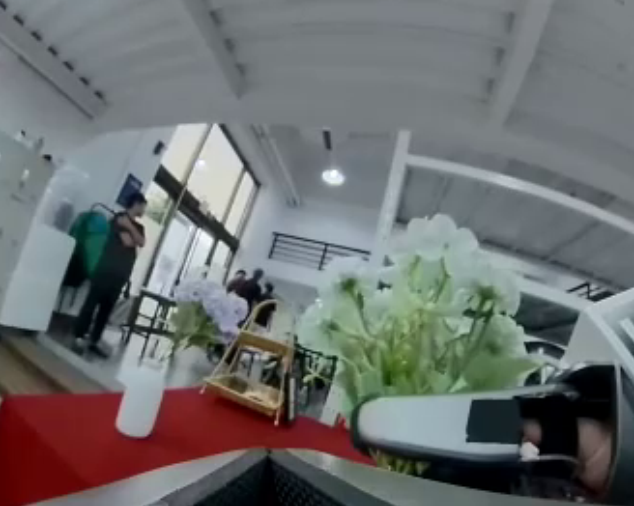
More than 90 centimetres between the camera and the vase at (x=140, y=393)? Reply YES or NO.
NO
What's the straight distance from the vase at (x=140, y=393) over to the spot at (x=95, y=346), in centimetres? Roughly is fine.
276 centimetres
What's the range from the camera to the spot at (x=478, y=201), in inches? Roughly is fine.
53 inches
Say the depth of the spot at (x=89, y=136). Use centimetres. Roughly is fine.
271 centimetres
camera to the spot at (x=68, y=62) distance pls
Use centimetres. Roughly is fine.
216 centimetres
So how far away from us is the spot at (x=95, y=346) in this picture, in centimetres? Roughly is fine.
225 centimetres
